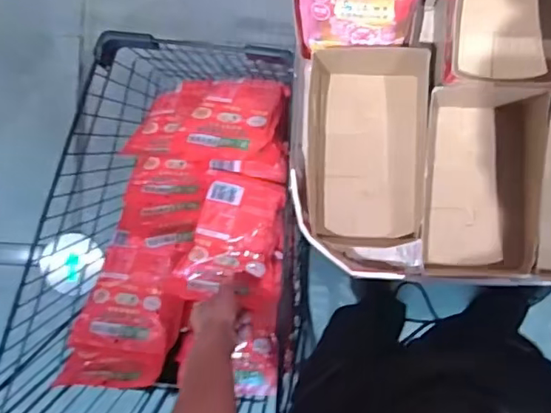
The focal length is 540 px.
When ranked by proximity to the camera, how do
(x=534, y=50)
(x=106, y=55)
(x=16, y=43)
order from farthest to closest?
(x=16, y=43), (x=106, y=55), (x=534, y=50)

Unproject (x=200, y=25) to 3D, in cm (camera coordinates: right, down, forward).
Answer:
(-20.3, -50.6, 153.2)

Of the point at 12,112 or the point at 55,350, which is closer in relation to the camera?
the point at 55,350

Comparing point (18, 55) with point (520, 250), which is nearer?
point (520, 250)

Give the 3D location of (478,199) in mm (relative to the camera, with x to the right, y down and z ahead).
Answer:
(299, -11, 765)

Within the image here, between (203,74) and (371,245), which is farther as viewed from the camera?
(203,74)

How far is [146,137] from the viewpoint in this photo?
1004mm

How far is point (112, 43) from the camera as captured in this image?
870mm

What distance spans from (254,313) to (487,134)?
1.482 ft

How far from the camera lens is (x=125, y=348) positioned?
0.953m

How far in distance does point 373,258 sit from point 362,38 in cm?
32.1

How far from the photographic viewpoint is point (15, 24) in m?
1.598

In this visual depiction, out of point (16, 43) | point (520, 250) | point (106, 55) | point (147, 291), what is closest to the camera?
point (520, 250)

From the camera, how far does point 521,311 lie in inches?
51.77

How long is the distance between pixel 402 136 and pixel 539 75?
8.63 inches

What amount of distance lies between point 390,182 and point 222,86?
14.34 inches

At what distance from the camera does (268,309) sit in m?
0.875

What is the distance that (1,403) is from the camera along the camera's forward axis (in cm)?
86.5

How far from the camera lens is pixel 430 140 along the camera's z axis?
0.770 meters

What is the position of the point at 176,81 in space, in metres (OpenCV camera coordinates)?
(-0.189, -0.245, 1.085)

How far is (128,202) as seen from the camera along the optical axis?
101.5 centimetres

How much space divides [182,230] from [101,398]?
0.964 feet

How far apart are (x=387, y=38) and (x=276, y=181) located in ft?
1.009
